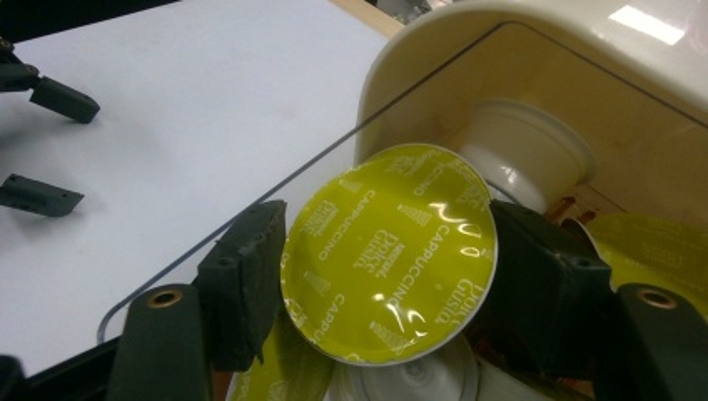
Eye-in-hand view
the white capsule at column 523, row 154 width ... 3.0 cm
which nearer the white capsule at column 523, row 154 vs the coffee capsule at column 388, row 254 ... the coffee capsule
longest extent of the white capsule at column 523, row 154 ... 4.4 cm
